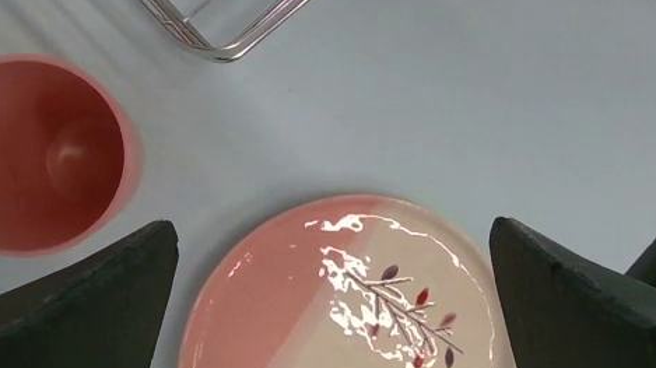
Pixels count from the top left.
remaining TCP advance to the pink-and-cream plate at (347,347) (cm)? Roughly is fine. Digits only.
5

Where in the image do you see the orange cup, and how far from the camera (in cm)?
(25,154), 28 centimeters

